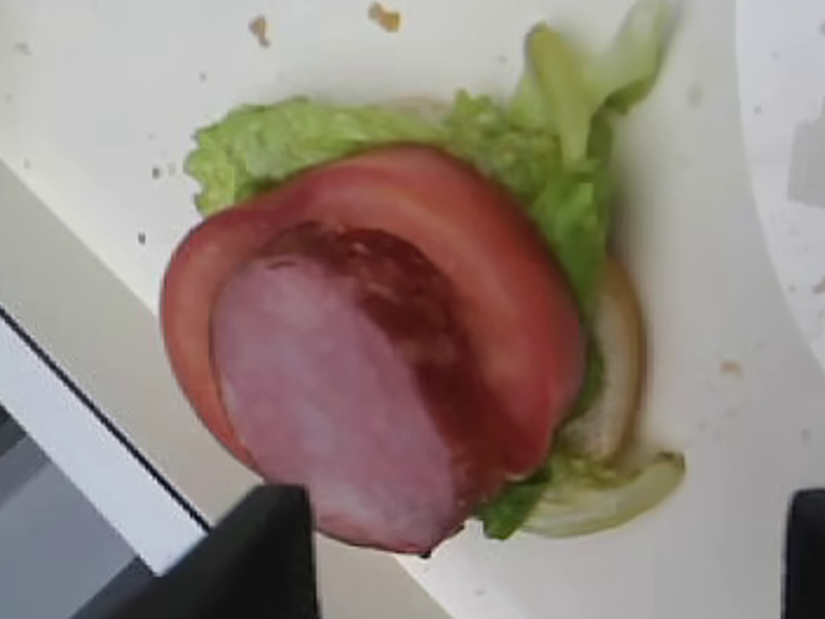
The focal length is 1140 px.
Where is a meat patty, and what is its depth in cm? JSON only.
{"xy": [350, 383], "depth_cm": 19.0}
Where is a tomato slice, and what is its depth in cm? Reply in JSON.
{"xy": [418, 195], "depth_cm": 18.9}
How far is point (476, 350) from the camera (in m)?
0.190
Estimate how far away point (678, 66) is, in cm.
20.1
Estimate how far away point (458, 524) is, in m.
0.197
